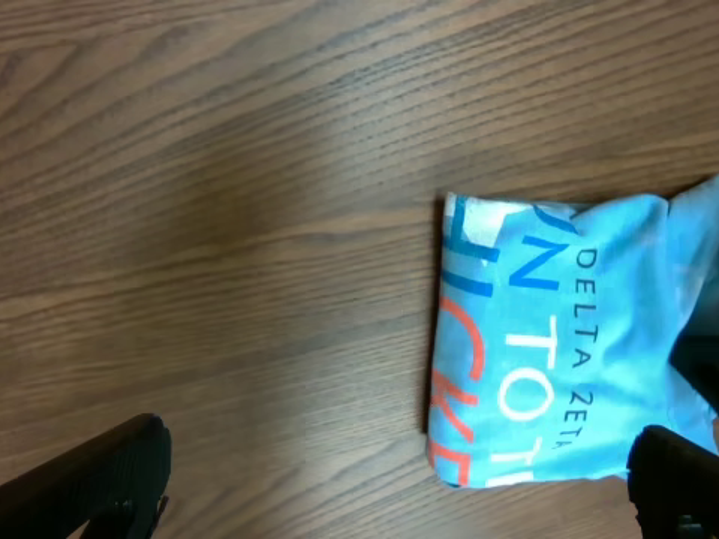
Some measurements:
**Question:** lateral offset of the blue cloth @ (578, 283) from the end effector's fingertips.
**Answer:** 10.6 cm right.

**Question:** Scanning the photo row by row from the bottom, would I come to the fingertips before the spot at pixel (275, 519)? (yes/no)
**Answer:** No.

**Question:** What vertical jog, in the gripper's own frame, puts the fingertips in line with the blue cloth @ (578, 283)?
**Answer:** 6.4 cm down.

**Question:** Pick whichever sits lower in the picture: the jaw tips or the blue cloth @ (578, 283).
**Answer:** The jaw tips.

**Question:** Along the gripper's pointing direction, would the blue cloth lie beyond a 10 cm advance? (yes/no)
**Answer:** Yes.

